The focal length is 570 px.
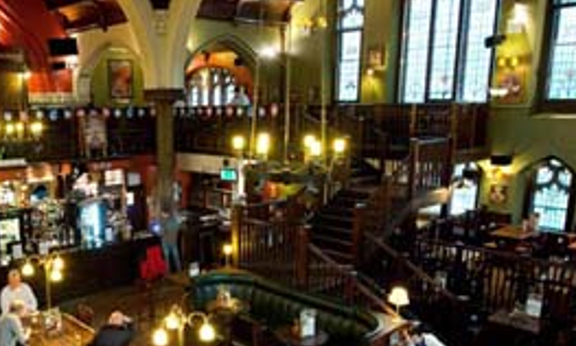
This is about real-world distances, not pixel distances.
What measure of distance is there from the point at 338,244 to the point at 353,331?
2874 millimetres

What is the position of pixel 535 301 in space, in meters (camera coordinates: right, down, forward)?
(3.92, 2.14, 10.20)

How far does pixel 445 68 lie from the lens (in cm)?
1649

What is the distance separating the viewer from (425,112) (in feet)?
45.0

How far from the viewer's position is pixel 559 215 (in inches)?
585

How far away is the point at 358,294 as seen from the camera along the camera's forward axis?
8.97 meters

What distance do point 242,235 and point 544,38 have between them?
9129mm

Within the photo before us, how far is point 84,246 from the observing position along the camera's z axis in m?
12.0

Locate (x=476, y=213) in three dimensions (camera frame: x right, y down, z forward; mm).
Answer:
(4442, 1054, 15190)

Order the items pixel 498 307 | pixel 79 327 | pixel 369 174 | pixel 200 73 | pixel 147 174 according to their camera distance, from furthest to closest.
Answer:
pixel 200 73
pixel 147 174
pixel 369 174
pixel 498 307
pixel 79 327

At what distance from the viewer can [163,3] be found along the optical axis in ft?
42.6

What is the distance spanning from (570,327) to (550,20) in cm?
782

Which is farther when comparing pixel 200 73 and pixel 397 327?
pixel 200 73

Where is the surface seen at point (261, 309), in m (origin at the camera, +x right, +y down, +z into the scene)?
(-0.47, 2.27, 9.39)

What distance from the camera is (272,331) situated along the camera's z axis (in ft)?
27.2

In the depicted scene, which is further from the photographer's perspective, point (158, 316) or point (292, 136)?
point (292, 136)

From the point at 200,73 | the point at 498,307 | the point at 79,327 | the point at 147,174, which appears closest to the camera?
the point at 79,327

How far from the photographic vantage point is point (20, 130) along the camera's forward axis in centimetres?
1252

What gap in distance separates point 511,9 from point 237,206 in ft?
29.5

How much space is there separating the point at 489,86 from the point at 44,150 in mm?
11124

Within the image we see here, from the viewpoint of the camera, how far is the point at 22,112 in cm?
1279

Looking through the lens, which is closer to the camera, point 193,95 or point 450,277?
point 450,277

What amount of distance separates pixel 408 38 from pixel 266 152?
5666 mm
